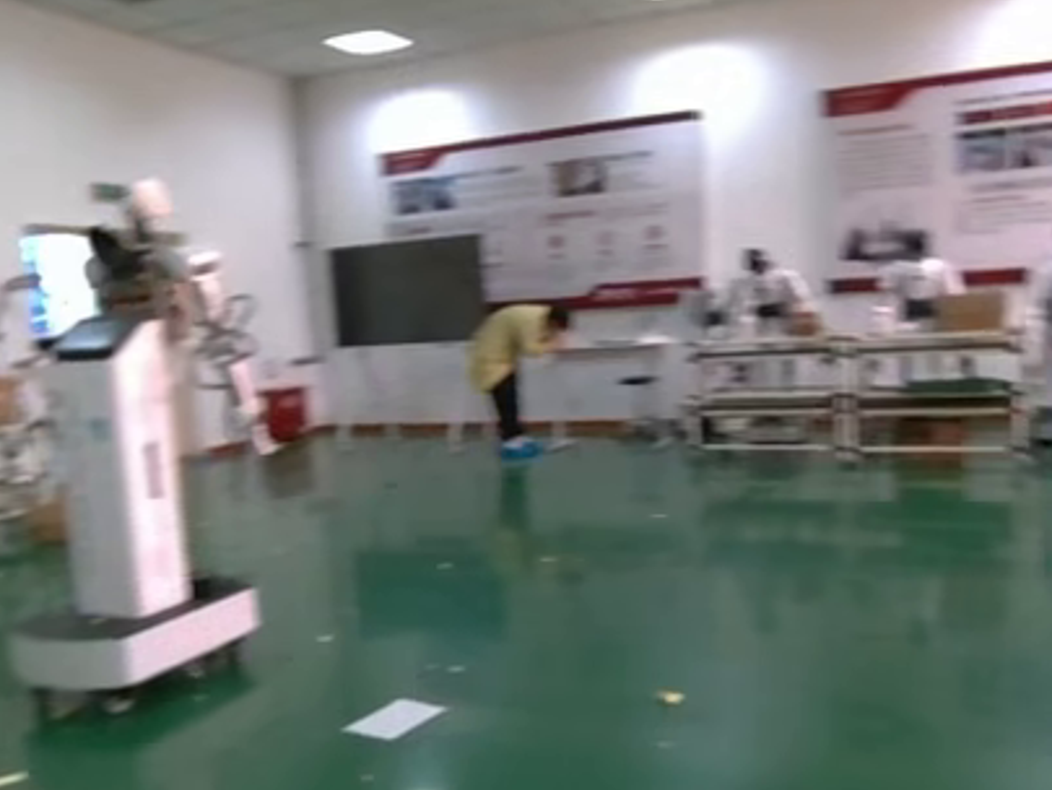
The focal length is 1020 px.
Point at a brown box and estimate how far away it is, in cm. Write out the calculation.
Location: (970, 313)
Opposite edges: (936, 311), (1003, 311)
Apparent span = 1003 - 936 = 67 px
Real span ~ 35.2 cm
Distance from the camera = focal length * real span / apparent span = 1020 * 35.2 / 67 = 535.9 cm
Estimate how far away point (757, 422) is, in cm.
646.3
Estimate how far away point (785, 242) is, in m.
6.73
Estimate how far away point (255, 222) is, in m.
7.70
